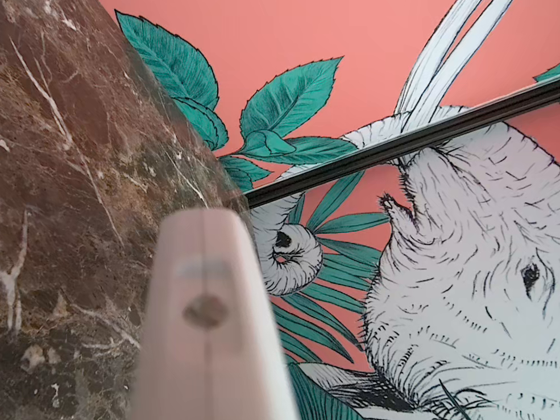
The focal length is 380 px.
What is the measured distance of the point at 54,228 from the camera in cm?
23.6

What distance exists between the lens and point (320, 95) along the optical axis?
737 millimetres

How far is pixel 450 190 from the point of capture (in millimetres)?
880

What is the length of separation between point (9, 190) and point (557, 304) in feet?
2.808

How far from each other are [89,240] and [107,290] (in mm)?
38

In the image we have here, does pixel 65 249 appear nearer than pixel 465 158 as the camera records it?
Yes

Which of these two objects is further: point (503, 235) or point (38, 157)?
point (503, 235)

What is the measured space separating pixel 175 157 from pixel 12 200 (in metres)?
0.306

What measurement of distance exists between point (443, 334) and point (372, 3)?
0.557m

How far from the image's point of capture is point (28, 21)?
271 millimetres

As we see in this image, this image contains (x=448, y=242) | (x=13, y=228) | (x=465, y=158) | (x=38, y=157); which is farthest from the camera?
(x=465, y=158)

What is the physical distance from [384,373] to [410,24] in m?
0.580

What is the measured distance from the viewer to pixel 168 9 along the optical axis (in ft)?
1.640

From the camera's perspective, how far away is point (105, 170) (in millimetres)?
320

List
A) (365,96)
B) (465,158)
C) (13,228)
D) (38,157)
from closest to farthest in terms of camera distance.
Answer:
(13,228) → (38,157) → (365,96) → (465,158)

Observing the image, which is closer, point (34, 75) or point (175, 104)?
point (34, 75)

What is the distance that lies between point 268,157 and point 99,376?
0.653 m

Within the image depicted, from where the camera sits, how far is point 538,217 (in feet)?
2.694

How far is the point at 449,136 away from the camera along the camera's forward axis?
35.77 inches

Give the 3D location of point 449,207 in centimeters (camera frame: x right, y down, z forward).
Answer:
(33.5, -0.5, 86.7)

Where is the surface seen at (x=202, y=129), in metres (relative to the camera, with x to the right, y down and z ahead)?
(-0.152, -0.142, 0.709)

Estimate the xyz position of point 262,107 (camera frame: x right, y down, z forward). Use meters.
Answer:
(-0.039, -0.178, 0.716)

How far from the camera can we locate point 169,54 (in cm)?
55.4
